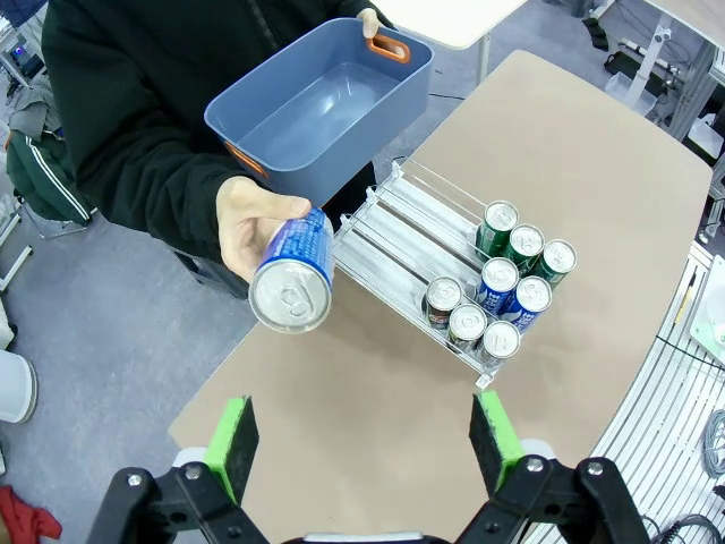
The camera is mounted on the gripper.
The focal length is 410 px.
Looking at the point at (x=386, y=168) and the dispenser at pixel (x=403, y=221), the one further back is the point at (x=386, y=168).
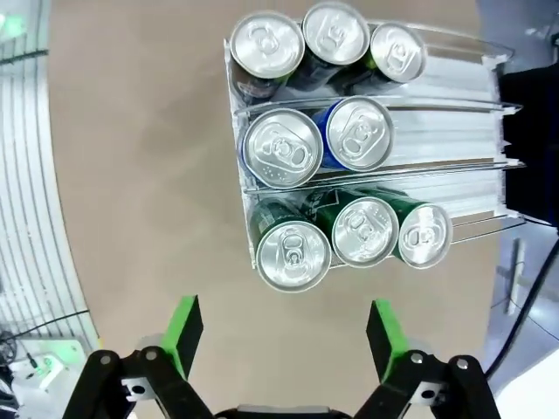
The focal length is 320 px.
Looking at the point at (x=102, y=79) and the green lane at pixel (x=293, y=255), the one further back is the point at (x=102, y=79).
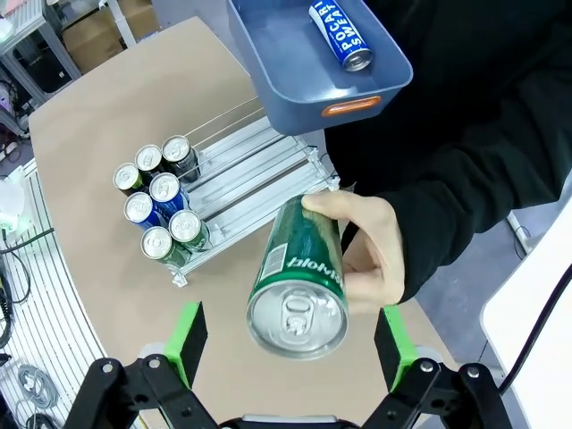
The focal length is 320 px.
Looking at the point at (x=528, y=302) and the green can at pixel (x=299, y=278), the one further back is the point at (x=528, y=302).
